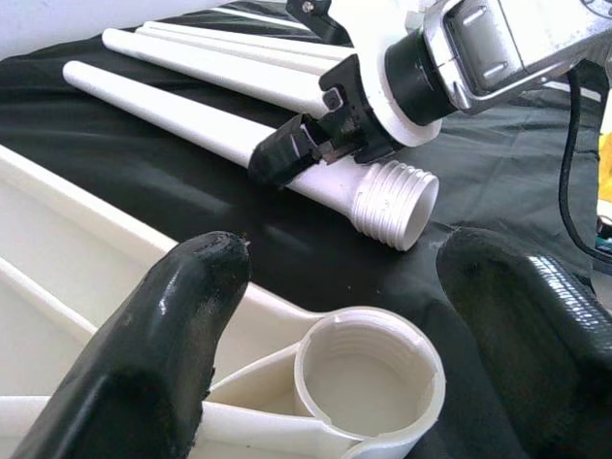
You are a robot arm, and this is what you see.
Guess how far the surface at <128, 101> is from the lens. 38.0 cm, roughly.
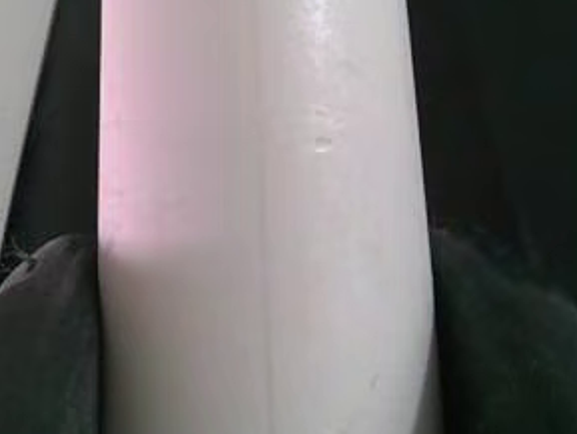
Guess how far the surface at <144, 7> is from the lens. 8.5 cm, roughly.
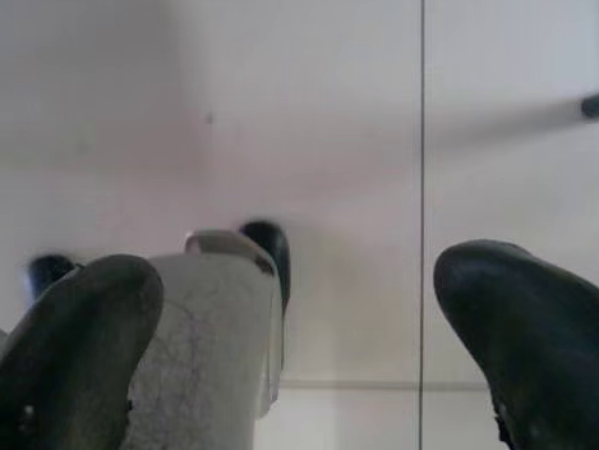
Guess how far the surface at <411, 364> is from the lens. 62.6 cm, roughly.
